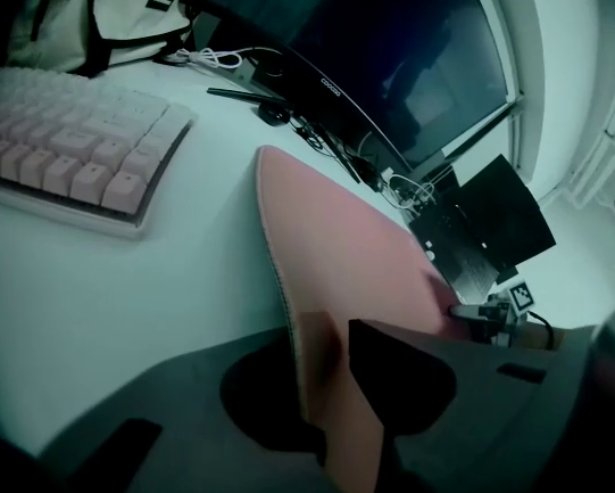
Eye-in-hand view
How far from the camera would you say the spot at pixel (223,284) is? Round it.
approx. 4 inches

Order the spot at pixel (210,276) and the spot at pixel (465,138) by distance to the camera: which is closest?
the spot at pixel (210,276)

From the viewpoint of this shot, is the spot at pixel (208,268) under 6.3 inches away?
yep

